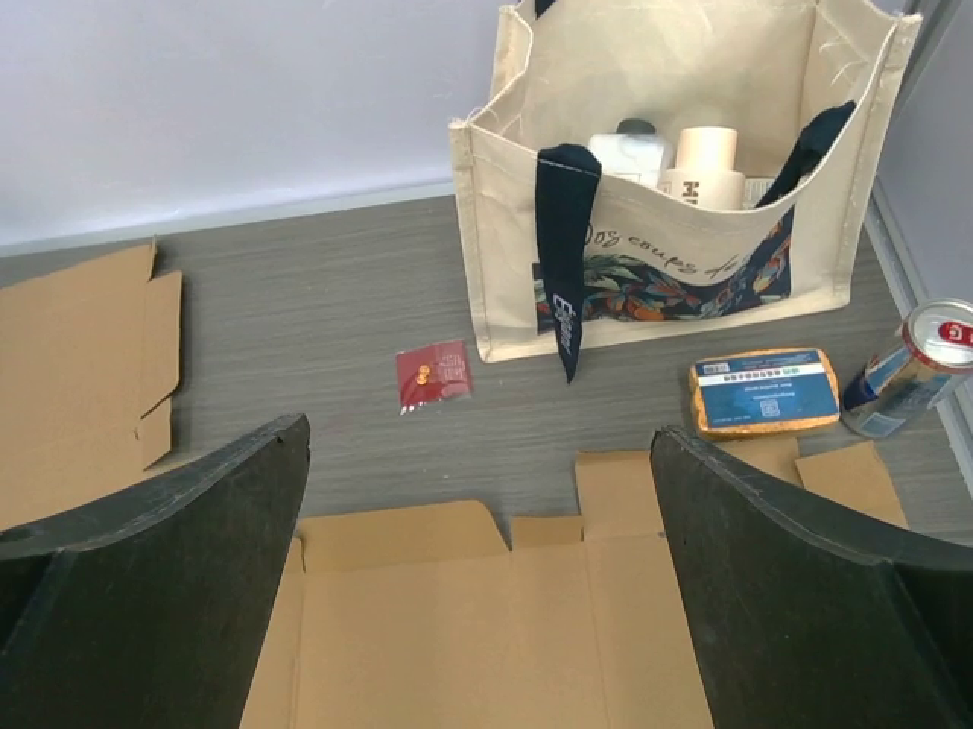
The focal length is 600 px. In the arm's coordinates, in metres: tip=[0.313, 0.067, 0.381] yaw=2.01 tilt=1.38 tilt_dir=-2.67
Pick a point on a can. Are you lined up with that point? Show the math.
Can: pixel (928, 363)
Where the gripper would land if lowered straight down: (572, 609)
Offset right in the image ≈ 0.243 m
Offset up in the image ≈ 0.128 m
Image right, in the arm's axes = (cos(yaw), sin(yaw)) = (cos(2.01), sin(2.01)) = (-0.425, 0.905)
Image up, in the arm's axes = (-sin(yaw), cos(yaw)) = (-0.905, -0.425)
Move = offset right * image right + offset up * image up = 0.243 * (-0.425, 0.905) + 0.128 * (-0.905, -0.425) = (-0.219, 0.166) m
New position = tip + move = (0.313, 0.067) + (-0.219, 0.166) = (0.094, 0.233) m
Length of the move = sqrt((-0.219)^2 + 0.166^2) = 0.275 m
Lined up (within 0.02 m)? 0.275 >= 0.02, so no
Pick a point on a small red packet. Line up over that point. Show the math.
Small red packet: pixel (434, 372)
Where the gripper would land if lowered straight down: (572, 609)
Offset right in the image ≈ -0.119 m
Offset up in the image ≈ 0.215 m
Image right, in the arm's axes = (cos(yaw), sin(yaw)) = (cos(2.01), sin(2.01)) = (-0.425, 0.905)
Image up, in the arm's axes = (-sin(yaw), cos(yaw)) = (-0.905, -0.425)
Move = offset right * image right + offset up * image up = -0.119 * (-0.425, 0.905) + 0.215 * (-0.905, -0.425) = (-0.144, -0.199) m
New position = tip + move = (0.313, 0.067) + (-0.144, -0.199) = (0.169, -0.132) m
Length of the move = sqrt((-0.144)^2 + (-0.199)^2) = 0.246 m
Already lined up (within 0.02 m)? 0.246 >= 0.02, so no
